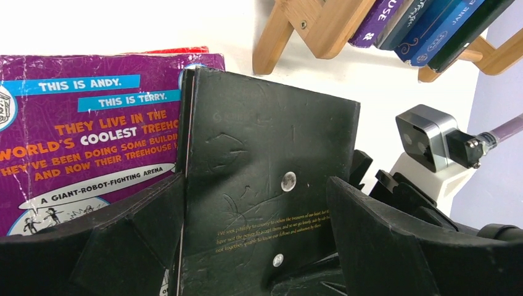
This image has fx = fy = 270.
Question: Nudging the purple book at (367, 29) sideways with fingers on its right side in the camera's view: toward the gripper or away from the gripper?
Answer: Toward the gripper.

Question: Starting from the middle of the photo, should the arm slide right or left to avoid the purple book at (367, 29)?
Answer: Left.

